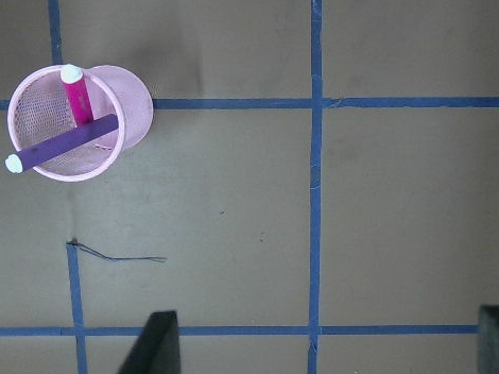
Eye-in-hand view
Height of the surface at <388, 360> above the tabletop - 0cm
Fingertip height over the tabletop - 33cm
